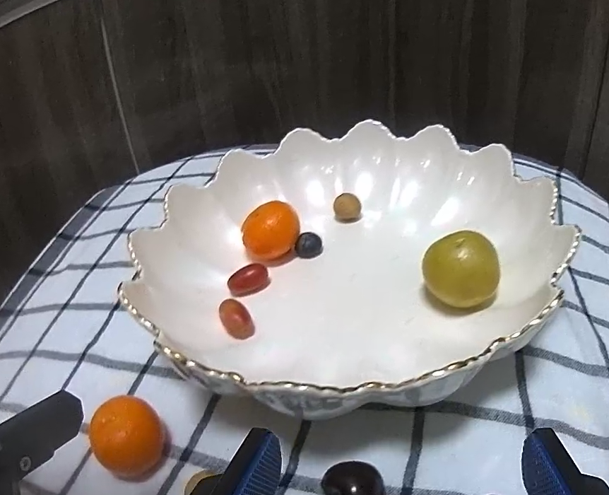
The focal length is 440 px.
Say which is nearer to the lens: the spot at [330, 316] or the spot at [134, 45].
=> spot at [330, 316]
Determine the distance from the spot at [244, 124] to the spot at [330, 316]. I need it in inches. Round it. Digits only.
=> 18
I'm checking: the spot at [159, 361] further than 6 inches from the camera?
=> Yes.
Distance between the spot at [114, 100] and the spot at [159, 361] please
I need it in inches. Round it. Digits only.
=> 16
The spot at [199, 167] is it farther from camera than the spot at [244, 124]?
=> No.
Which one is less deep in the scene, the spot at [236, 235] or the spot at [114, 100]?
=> spot at [236, 235]
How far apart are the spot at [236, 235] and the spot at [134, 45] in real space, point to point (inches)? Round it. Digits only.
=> 14
